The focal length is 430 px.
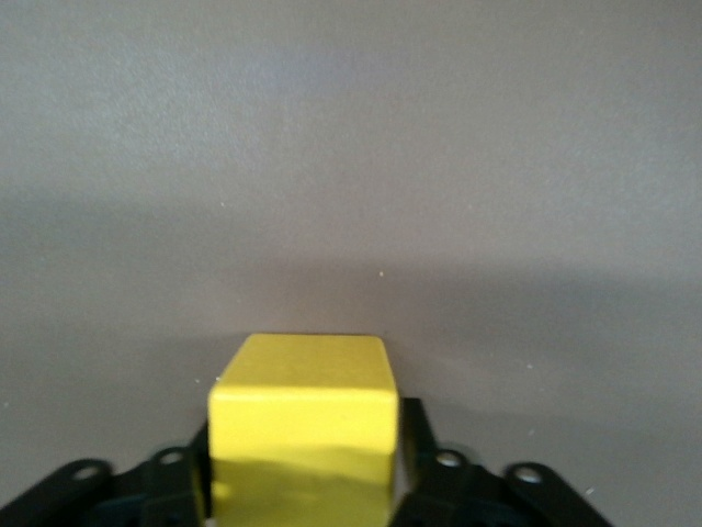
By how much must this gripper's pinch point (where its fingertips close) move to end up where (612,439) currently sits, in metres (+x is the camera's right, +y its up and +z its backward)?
(0.114, -0.010, -0.003)

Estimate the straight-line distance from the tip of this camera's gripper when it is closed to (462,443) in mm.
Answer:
55

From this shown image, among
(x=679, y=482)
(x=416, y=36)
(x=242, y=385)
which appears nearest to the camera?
(x=242, y=385)

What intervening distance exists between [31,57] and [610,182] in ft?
0.69

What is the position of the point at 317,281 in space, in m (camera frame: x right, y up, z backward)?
(-0.013, -0.006, -0.157)

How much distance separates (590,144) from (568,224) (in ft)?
0.10

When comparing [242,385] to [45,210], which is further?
[45,210]

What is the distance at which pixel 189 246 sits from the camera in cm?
15.5

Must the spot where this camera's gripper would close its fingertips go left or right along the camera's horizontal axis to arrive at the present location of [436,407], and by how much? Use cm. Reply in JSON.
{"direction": "right", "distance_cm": 4.3}

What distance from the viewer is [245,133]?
0.15 m

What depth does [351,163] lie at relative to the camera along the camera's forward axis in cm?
15.1

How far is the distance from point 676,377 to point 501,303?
7.6 cm

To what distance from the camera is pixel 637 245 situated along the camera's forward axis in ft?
0.51

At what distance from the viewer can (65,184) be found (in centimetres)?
15.2

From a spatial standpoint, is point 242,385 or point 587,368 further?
point 587,368

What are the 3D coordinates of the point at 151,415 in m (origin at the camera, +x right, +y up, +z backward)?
(-0.079, -0.059, -0.165)

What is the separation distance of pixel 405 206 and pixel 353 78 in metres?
0.05

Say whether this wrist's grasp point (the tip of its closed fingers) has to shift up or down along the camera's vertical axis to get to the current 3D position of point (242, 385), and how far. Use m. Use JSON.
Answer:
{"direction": "up", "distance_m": 0.027}

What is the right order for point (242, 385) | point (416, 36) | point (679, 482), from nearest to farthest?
point (242, 385) → point (416, 36) → point (679, 482)

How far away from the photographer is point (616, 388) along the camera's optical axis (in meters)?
0.16

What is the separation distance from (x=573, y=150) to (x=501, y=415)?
0.10 m

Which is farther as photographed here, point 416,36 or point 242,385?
point 416,36

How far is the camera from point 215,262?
0.16m

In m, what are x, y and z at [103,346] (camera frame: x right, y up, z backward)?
(-0.095, -0.031, -0.161)

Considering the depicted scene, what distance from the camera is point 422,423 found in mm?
134

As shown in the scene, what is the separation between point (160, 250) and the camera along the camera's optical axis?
6.12 inches

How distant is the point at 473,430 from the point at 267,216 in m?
0.12
